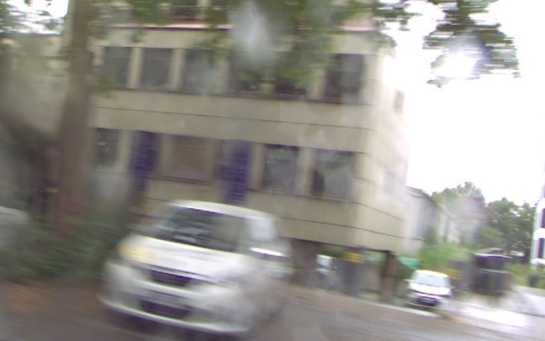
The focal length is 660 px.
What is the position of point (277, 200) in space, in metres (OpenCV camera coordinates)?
(0.10, 0.91, 20.66)

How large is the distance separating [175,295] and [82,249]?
2.66 m

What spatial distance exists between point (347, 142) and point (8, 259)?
13.5 meters

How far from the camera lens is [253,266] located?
25.2 ft

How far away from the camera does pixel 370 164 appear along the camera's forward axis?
67.2 feet

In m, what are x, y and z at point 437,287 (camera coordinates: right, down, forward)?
(6.59, 4.56, 27.69)

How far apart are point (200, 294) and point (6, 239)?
365 cm

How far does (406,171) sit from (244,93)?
7.36 m

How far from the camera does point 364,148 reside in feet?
66.0

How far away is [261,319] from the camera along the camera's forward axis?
9201mm

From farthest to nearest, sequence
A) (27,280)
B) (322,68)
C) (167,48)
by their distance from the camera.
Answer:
1. (167,48)
2. (322,68)
3. (27,280)

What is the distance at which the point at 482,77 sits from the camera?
1423cm

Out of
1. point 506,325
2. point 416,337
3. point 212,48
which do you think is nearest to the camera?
point 416,337

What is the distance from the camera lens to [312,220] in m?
20.3

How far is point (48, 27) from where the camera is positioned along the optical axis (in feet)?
55.3

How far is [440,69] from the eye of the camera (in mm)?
15168

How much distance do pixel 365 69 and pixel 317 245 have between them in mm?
5273

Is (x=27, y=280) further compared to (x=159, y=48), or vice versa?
(x=159, y=48)

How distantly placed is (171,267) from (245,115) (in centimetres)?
1448

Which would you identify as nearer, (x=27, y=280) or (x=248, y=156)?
(x=27, y=280)

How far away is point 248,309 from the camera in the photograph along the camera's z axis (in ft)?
23.7

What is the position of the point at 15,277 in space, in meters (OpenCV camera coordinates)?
(-3.13, 1.25, 7.73)

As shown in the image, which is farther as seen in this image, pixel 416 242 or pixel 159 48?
pixel 416 242
